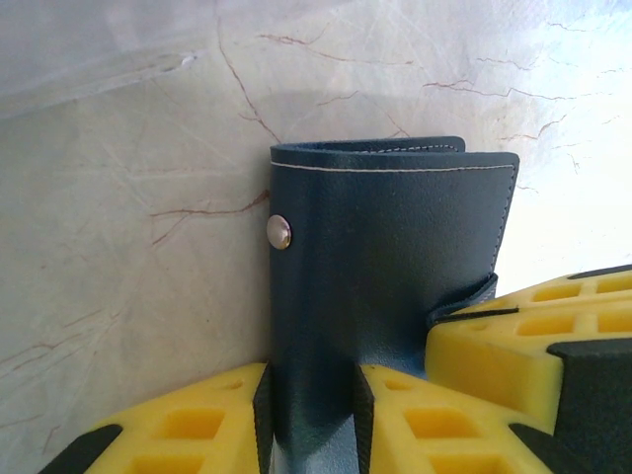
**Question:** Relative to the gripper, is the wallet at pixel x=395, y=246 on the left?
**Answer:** Nope.

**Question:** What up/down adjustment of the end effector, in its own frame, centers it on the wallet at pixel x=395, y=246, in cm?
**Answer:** Up by 3.4 cm.

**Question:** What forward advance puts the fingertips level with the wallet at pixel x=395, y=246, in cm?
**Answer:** 0.7 cm.

